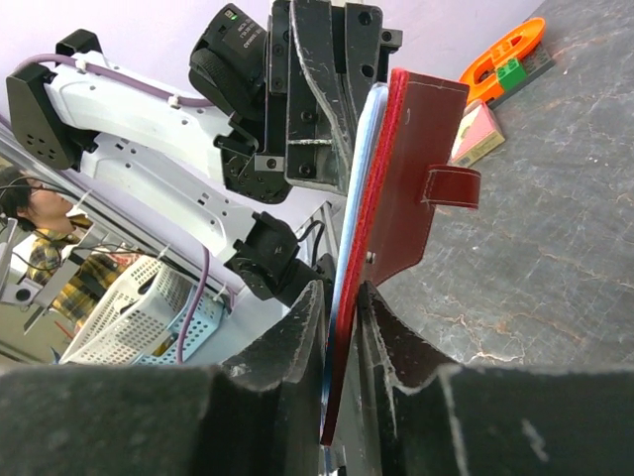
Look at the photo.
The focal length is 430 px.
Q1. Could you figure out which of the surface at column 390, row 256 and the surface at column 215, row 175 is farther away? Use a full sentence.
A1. Depth comparison of the surface at column 390, row 256 and the surface at column 215, row 175: the farther is the surface at column 215, row 175.

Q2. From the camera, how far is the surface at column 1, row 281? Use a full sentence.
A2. The scene depth at the surface at column 1, row 281 is 70.9 cm.

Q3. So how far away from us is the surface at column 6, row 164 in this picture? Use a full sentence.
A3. The scene depth at the surface at column 6, row 164 is 78.1 cm.

